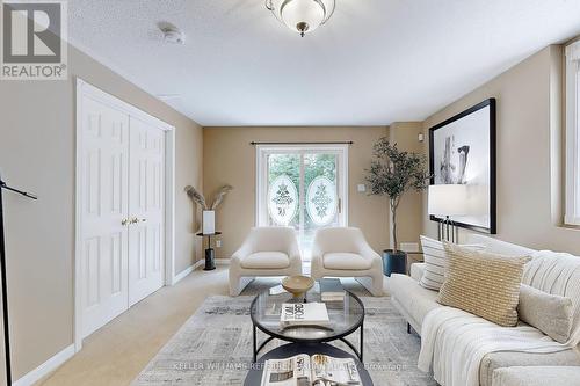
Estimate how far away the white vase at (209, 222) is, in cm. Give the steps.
Edges: (208, 209), (209, 234)
Real size ≈ 39.1 cm
Size in the image = sqrt((209 - 208)^2 + (234 - 209)^2) = 25 px
Focal length ≈ 290 px
Depth = focal length * real size / size in the image = 290 * 39.1 / 25 = 453.6 cm
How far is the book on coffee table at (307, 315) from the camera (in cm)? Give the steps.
Edges: (280, 315), (328, 313)
Real size ≈ 31.0 cm
Size in the image = sqrt((328 - 280)^2 + (315 - 313)^2) = 48 px
Depth = focal length * real size / size in the image = 290 * 31.0 / 48 = 187.3 cm
